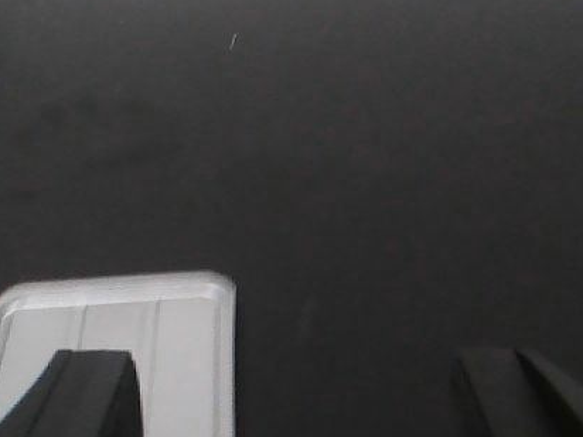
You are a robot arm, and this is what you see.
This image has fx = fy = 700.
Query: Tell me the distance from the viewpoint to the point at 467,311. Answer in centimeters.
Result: 43.1 centimeters
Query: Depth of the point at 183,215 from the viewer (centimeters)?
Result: 49.4 centimeters
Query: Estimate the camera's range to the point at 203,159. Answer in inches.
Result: 21.1 inches
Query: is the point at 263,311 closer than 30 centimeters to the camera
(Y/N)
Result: N
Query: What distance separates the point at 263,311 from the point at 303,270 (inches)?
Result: 1.6 inches
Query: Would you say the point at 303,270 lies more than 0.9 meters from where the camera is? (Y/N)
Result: N
